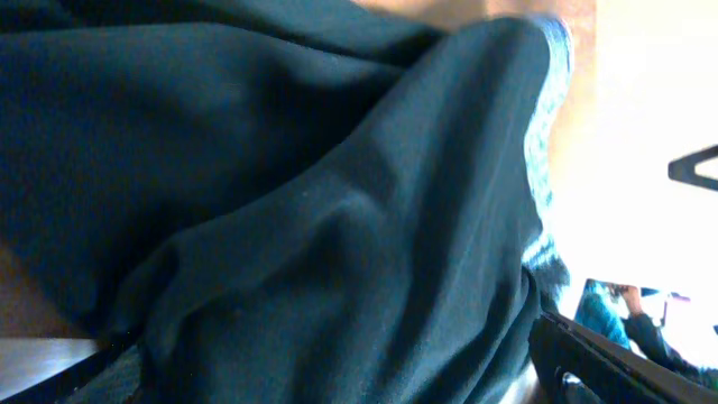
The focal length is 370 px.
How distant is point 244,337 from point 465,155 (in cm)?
10.2

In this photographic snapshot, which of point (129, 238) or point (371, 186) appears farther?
point (371, 186)

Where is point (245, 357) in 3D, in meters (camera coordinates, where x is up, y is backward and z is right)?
(-0.041, -0.096, -0.031)

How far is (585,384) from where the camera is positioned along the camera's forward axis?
0.075m

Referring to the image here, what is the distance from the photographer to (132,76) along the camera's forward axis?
90mm

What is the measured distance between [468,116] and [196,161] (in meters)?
0.104

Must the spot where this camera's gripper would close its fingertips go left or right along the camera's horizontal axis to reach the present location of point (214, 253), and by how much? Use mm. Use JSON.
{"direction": "left", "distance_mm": 38}

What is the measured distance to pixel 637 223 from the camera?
730mm

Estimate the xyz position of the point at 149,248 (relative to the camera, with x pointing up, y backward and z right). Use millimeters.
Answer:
(-12, -97, -57)

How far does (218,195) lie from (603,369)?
0.342 ft

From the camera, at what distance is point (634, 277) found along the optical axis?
77.0 cm

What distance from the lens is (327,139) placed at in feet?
0.448

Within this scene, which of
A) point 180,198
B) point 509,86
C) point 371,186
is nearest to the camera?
point 180,198

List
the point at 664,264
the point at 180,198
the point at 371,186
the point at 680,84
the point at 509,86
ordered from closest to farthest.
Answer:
the point at 180,198 < the point at 371,186 < the point at 509,86 < the point at 680,84 < the point at 664,264

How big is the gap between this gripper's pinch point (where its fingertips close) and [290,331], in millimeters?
20

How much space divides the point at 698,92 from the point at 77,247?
2.772 ft

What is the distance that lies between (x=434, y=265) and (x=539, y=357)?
46 millimetres

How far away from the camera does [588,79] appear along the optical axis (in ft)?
1.994

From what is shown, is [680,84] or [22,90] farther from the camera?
[680,84]

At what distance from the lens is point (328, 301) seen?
10.8cm

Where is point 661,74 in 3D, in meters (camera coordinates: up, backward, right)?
(0.223, -0.626, 0.520)

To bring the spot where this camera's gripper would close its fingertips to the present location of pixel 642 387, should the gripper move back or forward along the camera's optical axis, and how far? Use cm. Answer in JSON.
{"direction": "back", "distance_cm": 3.6}

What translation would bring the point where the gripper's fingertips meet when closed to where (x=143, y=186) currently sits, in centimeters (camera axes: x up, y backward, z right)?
(3.8, 0.0, -5.7)

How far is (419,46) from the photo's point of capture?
174mm

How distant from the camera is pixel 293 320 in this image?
0.338 ft

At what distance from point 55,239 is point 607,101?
82.8 cm

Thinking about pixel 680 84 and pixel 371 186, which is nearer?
pixel 371 186
